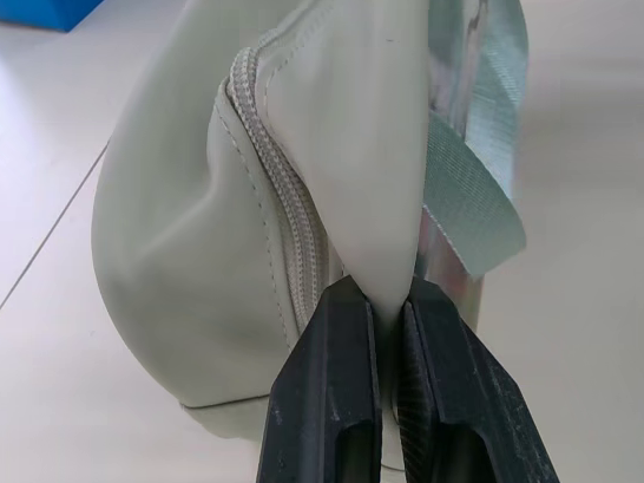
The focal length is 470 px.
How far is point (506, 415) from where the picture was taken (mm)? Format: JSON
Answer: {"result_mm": 60}
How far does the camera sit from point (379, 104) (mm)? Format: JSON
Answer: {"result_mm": 84}
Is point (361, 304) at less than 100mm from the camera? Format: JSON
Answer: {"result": true}
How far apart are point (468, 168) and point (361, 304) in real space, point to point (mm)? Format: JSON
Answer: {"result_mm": 63}
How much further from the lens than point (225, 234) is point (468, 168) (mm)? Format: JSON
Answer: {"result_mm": 21}
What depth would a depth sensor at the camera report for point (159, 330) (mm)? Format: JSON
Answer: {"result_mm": 113}
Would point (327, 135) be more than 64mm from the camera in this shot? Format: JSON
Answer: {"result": true}
